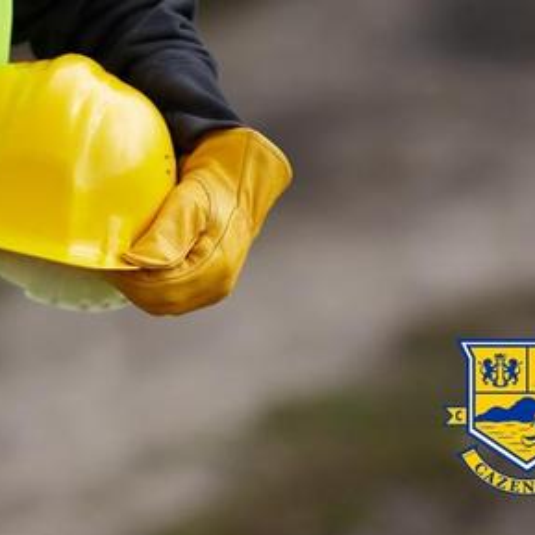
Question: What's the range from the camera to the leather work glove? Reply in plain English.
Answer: I'd say 146 cm.

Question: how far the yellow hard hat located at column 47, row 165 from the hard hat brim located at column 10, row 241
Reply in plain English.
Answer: 7 cm

